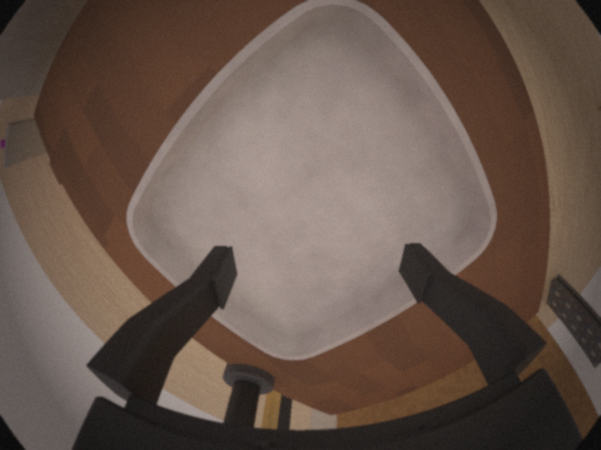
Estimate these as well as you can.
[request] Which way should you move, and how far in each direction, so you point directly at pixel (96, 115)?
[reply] left 0.239m; up 0.110m
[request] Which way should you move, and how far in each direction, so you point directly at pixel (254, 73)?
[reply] left 0.045m; up 0.107m
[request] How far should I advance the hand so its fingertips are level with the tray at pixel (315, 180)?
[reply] ~0.081m
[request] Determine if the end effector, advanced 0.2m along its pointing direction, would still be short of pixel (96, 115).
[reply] no
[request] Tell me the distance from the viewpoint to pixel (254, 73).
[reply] ~0.135m
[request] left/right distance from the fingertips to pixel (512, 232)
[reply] right 0.245m
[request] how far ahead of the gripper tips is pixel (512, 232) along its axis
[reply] ~0.072m
